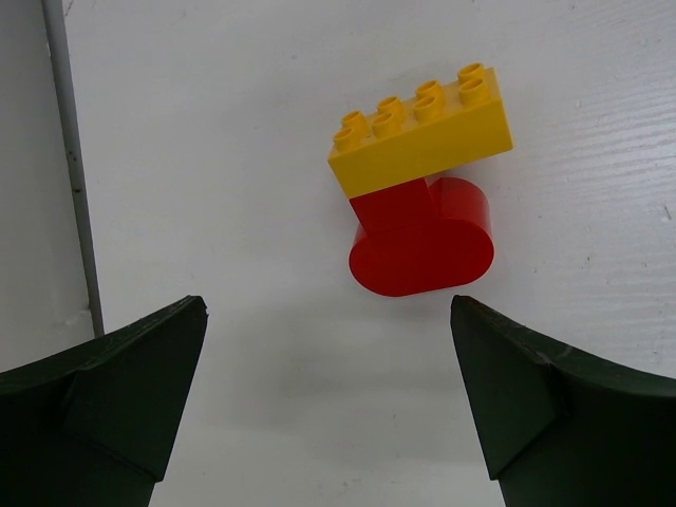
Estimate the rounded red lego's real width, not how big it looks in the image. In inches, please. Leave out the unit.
2.2
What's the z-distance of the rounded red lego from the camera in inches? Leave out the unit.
6.7
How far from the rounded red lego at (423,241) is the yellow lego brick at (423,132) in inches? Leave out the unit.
1.8
